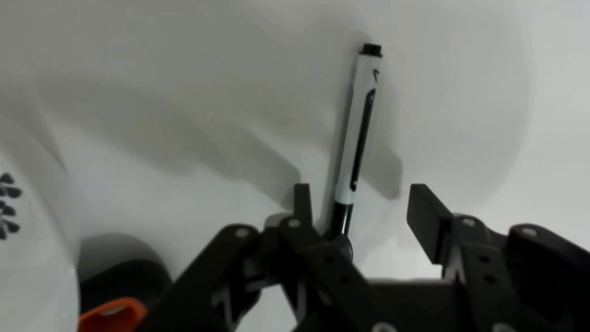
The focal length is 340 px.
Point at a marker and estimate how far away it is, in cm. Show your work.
Position in the image: (369, 56)
Edge pixels: (338, 236), (372, 44)
Span in the image = sqrt((372 - 338)**2 + (236 - 44)**2) = 195 px
Real span ~ 9.3 cm
Distance from the camera = focal length * real span / span in the image = 340 * 9.3 / 195 = 16.2 cm
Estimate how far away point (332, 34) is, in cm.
14.6
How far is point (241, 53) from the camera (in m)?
0.144
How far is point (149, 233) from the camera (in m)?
0.165
